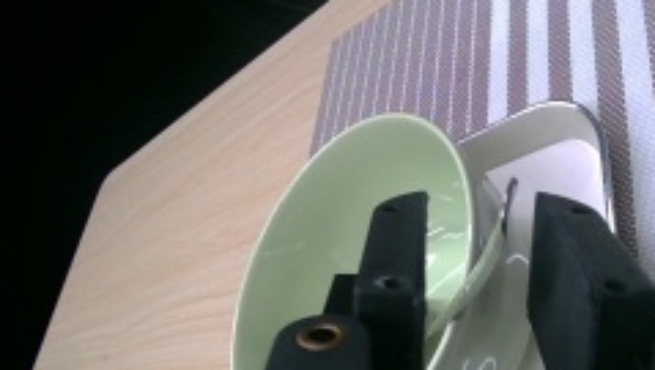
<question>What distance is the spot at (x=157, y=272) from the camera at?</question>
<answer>541 mm</answer>
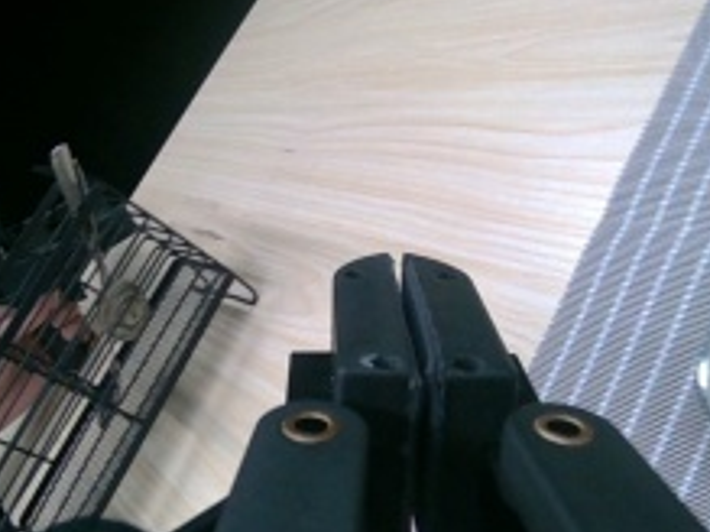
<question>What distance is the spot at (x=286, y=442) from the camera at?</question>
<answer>68 mm</answer>
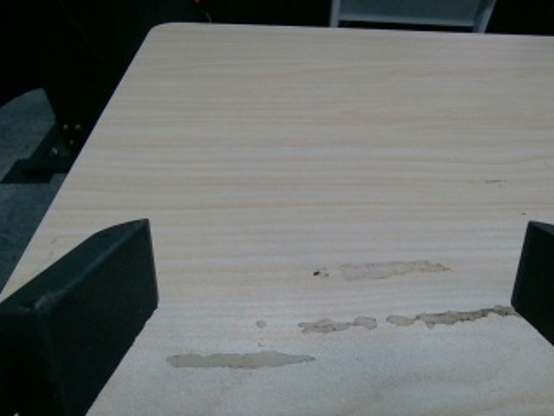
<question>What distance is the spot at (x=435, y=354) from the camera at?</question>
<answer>131 mm</answer>
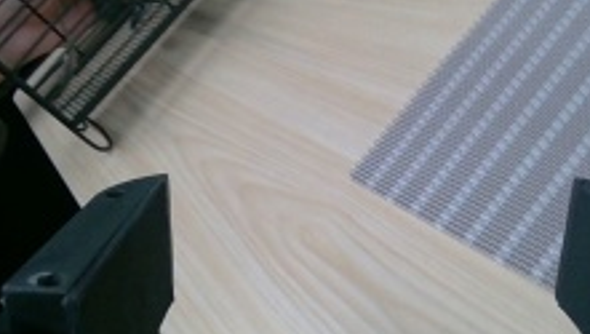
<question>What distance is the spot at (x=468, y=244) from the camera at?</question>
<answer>183 mm</answer>
